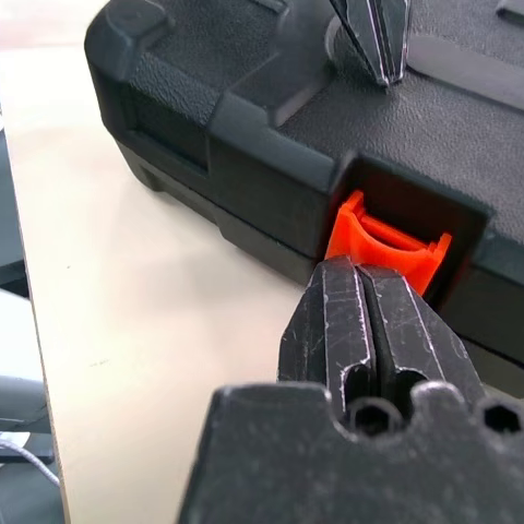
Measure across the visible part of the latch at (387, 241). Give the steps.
Real size ≈ 2.8 cm
Opposite edges: (334, 221), (441, 263)
Size in pixels = sqrt((441 - 334)^2 + (263 - 221)^2) = 115 px
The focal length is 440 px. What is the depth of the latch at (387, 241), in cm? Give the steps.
Depth = focal length * real size / size in pixels = 440 * 2.8 / 115 = 10.7 cm
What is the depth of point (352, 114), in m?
0.116
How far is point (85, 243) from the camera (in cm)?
15.5
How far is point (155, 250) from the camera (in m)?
0.156
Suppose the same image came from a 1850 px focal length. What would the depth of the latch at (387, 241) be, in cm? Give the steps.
Depth = focal length * real size / size in pixels = 1850 * 2.8 / 115 = 45.0 cm
